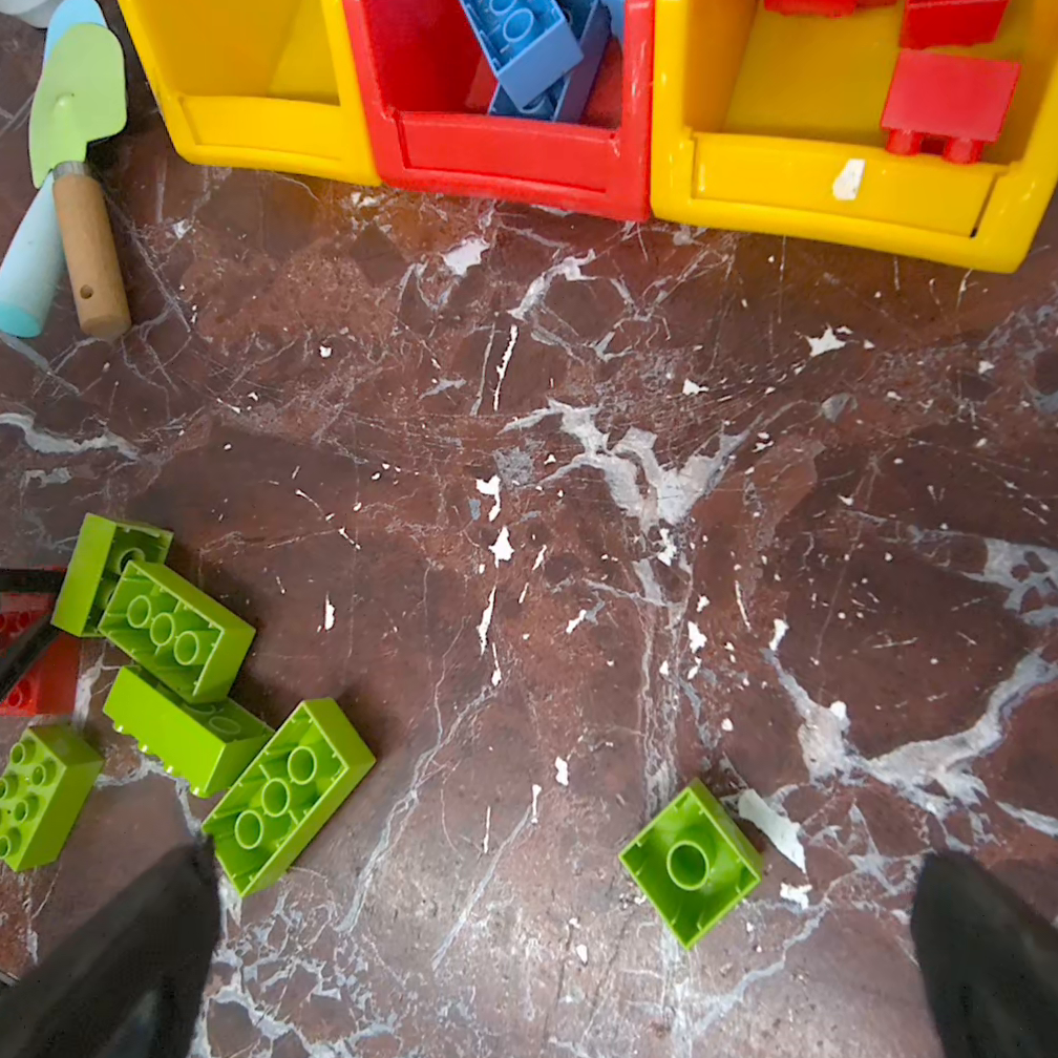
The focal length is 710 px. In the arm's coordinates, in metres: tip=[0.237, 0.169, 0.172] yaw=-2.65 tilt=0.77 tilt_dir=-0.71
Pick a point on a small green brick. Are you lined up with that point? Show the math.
Small green brick: pixel (298, 779)
Spot straight below the gripper: (707, 745)
Error right in the image ≈ -0.151 m
Error up in the image ≈ -0.013 m
Image right, in the arm's axes = (cos(yaw), sin(yaw)) = (cos(-2.65), sin(-2.65)) = (-0.882, -0.472)
Image up, in the arm's axes = (-sin(yaw), cos(yaw)) = (0.472, -0.882)
Move = error right · image right + error up · image up = -0.151 · (-0.882, -0.472) + (-0.013) · (0.472, -0.882) = (0.127, 0.083) m
Goal = tip + move = (0.237, 0.169) + (0.127, 0.083) = (0.364, 0.252) m
Length of the move = √(0.127² + 0.083²) = 0.152 m
Lined up (within 0.02 m)? 0.152 ≥ 0.02, so no
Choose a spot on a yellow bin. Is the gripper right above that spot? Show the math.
Yellow bin: pixel (766, 88)
Spot straight below the gripper: (707, 745)
Error right in the image ≈ 0.039 m
Error up in the image ≈ 0.231 m
Image right, in the arm's axes = (cos(yaw), sin(yaw)) = (cos(-2.65), sin(-2.65)) = (-0.882, -0.472)
Image up, in the arm's axes = (-sin(yaw), cos(yaw)) = (0.472, -0.882)
Move = error right · image right + error up · image up = 0.039 · (-0.882, -0.472) + 0.231 · (0.472, -0.882) = (0.075, -0.222) m
Goal = tip + move = (0.237, 0.169) + (0.075, -0.222) = (0.312, -0.053) m
Length of the move = √(0.075² + (-0.222)²) = 0.234 m
Lined up (within 0.02 m)? 0.234 ≥ 0.02, so no
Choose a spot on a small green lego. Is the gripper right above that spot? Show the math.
Small green lego: pixel (25, 823)
Spot straight below the gripper: (707, 745)
Error right in the image ≈ -0.294 m
Error up in the image ≈ -0.035 m
Image right, in the arm's axes = (cos(yaw), sin(yaw)) = (cos(-2.65), sin(-2.65)) = (-0.882, -0.472)
Image up, in the arm's axes = (-sin(yaw), cos(yaw)) = (0.472, -0.882)
Move = error right · image right + error up · image up = -0.294 · (-0.882, -0.472) + (-0.035) · (0.472, -0.882) = (0.243, 0.170) m
Goal = tip + move = (0.237, 0.169) + (0.243, 0.170) = (0.480, 0.339) m
Length of the move = √(0.243² + 0.170²) = 0.297 m
Lined up (within 0.02 m)? 0.297 ≥ 0.02, so no
